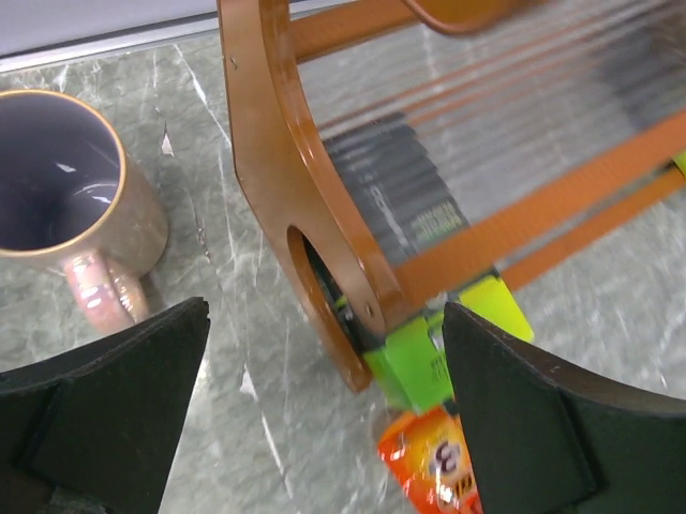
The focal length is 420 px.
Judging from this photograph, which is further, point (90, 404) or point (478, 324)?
point (478, 324)

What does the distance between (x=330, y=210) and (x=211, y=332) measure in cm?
18.9

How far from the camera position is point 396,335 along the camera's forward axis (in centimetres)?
25.6

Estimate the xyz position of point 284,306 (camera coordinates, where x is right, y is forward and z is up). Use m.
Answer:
(-0.044, 0.323, -0.036)

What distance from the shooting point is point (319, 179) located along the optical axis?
0.523 feet

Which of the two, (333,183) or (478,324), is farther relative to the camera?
(333,183)

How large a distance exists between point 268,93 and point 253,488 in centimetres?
26.2

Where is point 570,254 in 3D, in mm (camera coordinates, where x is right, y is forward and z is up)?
(198, 359, 5)

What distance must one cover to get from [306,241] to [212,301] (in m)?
0.097

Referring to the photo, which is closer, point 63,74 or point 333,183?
point 333,183

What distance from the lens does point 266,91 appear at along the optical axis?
6.36 inches

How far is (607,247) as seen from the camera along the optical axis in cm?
39.5

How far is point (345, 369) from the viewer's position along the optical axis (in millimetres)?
302

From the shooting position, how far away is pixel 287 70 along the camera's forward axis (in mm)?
151

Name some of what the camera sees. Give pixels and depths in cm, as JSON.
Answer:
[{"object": "mauve mug", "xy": [64, 203], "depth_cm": 29.4}]

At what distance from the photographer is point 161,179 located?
1.067ft

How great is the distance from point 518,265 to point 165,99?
32.0 centimetres

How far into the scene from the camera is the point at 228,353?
308 millimetres
